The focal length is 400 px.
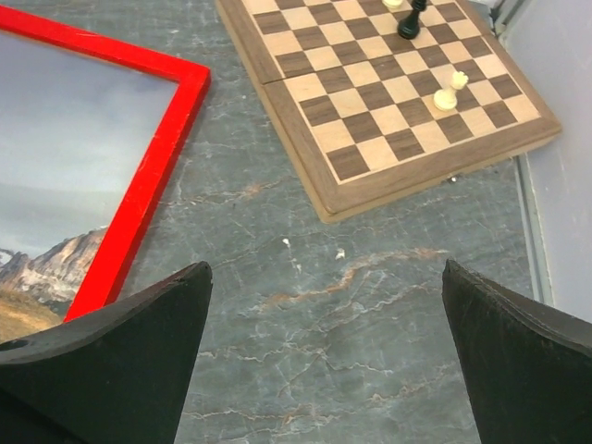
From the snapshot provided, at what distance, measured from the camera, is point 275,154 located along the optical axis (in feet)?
1.238

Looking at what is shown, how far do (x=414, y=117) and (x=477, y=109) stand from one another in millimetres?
74

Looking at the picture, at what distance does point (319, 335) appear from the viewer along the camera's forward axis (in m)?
0.315

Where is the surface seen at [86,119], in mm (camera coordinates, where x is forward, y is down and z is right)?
(360, -88, -180)

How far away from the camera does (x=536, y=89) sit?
455 mm

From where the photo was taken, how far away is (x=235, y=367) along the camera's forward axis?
0.299 metres

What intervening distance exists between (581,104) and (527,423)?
41.7cm

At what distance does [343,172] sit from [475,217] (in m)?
0.142

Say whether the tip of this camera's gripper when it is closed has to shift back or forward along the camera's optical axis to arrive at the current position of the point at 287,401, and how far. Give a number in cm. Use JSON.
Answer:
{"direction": "forward", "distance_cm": 14.4}

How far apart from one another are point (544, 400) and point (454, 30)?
466 millimetres

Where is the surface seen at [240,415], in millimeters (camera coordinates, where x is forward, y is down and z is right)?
(286, 138, -39)

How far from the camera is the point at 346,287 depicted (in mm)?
334

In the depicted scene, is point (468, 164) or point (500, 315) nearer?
point (500, 315)

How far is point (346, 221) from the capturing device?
35.9 centimetres

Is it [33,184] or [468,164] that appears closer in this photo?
[33,184]

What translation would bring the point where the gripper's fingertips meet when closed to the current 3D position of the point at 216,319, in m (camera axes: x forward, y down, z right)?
(0.162, 0.057, -0.071)

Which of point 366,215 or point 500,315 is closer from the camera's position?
point 500,315

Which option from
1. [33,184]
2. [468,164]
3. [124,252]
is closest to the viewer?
[124,252]

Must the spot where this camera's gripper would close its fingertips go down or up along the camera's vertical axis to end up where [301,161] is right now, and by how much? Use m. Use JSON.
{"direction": "up", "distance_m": 0.071}

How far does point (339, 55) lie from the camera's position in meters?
0.405

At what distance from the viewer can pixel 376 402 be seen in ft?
0.981

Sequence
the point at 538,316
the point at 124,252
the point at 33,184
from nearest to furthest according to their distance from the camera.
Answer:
the point at 538,316 < the point at 124,252 < the point at 33,184

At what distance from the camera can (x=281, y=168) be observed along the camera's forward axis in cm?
37.2

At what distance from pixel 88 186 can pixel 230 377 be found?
18.9 cm

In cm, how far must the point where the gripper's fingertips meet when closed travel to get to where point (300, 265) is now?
18.9

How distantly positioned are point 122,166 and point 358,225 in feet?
0.675

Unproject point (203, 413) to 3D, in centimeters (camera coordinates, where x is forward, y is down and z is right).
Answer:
(28.4, 13.5, -6.4)
